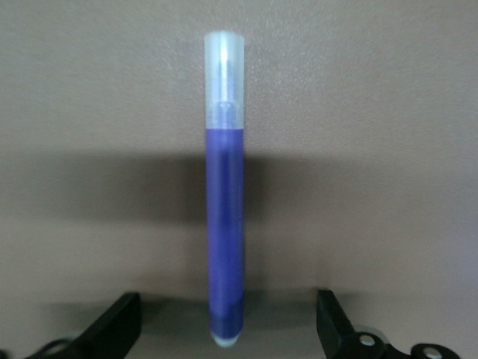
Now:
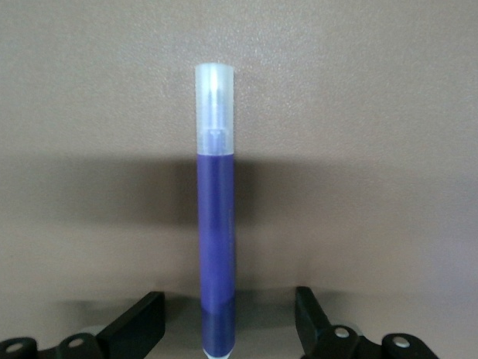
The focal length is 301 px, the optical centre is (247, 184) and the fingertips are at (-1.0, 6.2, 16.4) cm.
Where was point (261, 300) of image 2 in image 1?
[271, 301]
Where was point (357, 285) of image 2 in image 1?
[375, 286]
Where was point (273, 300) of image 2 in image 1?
[285, 301]
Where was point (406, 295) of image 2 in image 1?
[425, 295]
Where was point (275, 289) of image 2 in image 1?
[287, 290]
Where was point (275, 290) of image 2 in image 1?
[287, 291]
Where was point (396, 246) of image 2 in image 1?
[413, 244]
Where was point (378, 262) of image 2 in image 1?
[396, 261]
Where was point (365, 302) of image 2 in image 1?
[383, 304]
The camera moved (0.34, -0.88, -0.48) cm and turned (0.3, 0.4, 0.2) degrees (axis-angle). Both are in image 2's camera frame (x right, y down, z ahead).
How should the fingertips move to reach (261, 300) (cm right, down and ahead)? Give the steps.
Match in image 1: (271, 301)
Lens distortion: small
Without the rotation = (271, 301) rotated by (-0.3, -0.4, -0.2) degrees = (269, 303)
Parallax in x = 269 - 261 = 8 px, too small to triangulate
Depth by eye: about 14.5 cm
Right of the camera = (x - centre x) * depth / focal length = (261 - 247) * 14.5 / 301 = 0.7 cm
Down from the camera = (y - centre y) * depth / focal length = (300 - 184) * 14.5 / 301 = 5.6 cm
Offset = (right, down, depth) - fingertips = (0.7, 5.6, 14.5) - (-1.0, 6.2, 16.4) = (1.7, -0.6, -1.9) cm
Would closing now pinch that exact spot? yes
